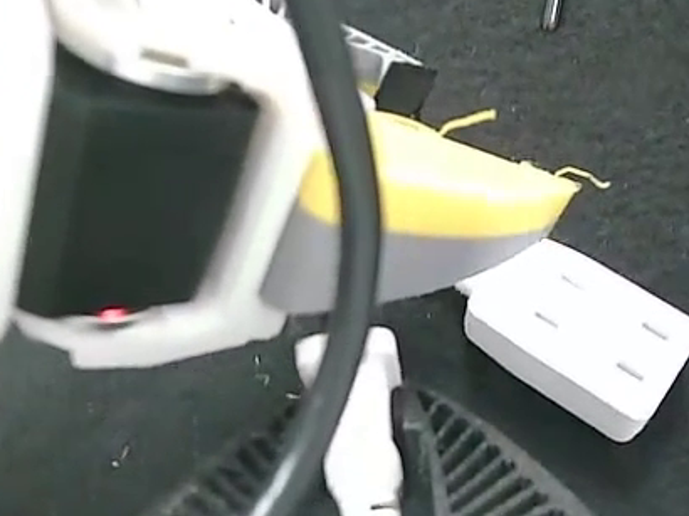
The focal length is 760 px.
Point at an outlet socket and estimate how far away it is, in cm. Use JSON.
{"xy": [583, 336], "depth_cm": 16.9}
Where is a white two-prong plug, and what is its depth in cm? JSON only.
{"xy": [368, 494], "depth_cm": 11.5}
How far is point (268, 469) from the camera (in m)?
0.10
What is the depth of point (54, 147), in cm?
8.1
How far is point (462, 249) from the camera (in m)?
0.11
